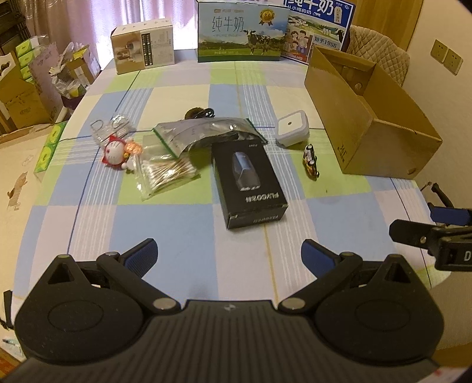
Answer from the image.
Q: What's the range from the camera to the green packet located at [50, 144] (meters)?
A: 0.606 meters.
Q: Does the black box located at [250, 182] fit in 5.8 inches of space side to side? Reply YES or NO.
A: YES.
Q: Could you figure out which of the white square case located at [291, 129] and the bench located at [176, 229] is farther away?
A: The white square case.
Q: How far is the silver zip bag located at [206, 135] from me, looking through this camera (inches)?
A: 12.4 inches.
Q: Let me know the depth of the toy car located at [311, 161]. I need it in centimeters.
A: 34.1 centimeters.
